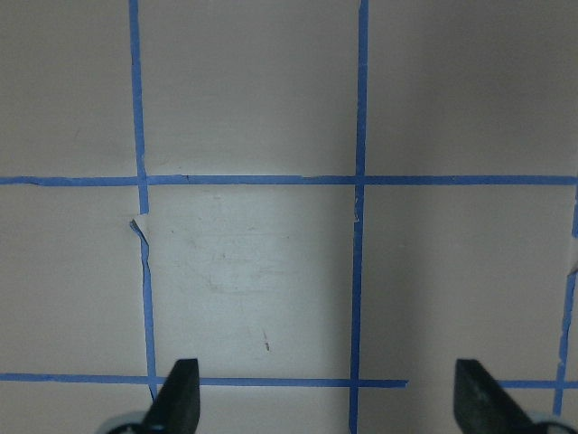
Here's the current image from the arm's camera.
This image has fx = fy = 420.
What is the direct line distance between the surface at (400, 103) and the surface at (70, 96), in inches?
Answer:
Best guess: 13.9in.
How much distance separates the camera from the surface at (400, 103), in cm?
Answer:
It's about 44.3cm away.
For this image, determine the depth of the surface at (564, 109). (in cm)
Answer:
Roughly 44.2cm.
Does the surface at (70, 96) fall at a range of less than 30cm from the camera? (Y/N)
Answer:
N.
